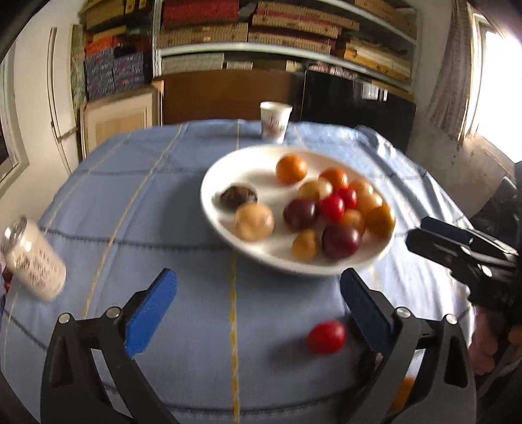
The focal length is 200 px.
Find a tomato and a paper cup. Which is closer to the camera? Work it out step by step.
Tomato: at (327, 337), depth: about 12.7 cm
Paper cup: at (274, 113), depth: about 39.6 cm
Compare the depths: 12.7 < 39.6
Answer: tomato
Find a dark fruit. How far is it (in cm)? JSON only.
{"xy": [341, 240], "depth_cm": 17.8}
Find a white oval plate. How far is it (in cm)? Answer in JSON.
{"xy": [251, 167], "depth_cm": 31.6}
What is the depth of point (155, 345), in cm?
13.0
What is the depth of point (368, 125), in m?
1.15
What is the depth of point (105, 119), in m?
0.91
